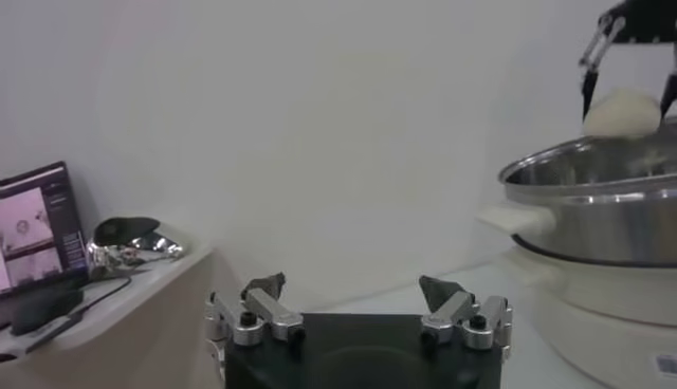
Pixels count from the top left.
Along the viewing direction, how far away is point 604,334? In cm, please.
33.1
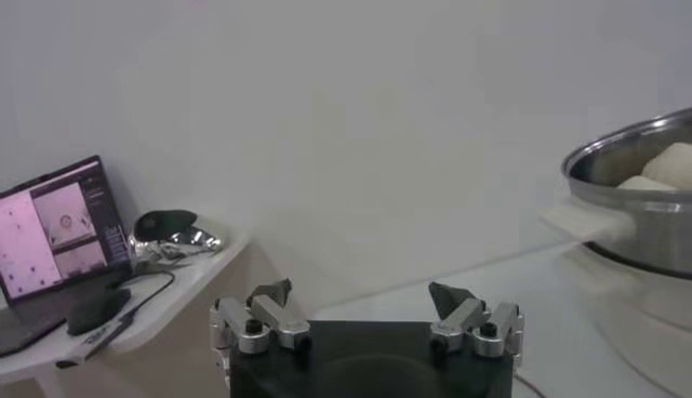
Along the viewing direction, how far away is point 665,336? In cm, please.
32.1
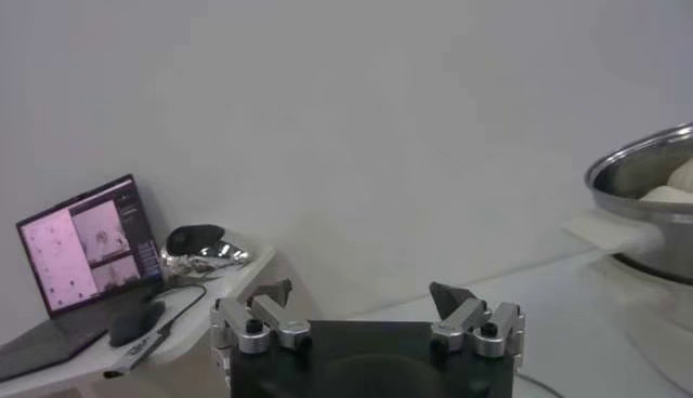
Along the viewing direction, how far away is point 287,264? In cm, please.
77.8
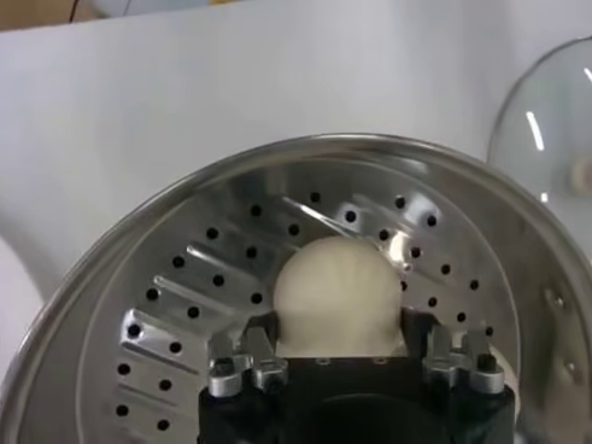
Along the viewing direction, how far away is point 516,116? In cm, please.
40.9
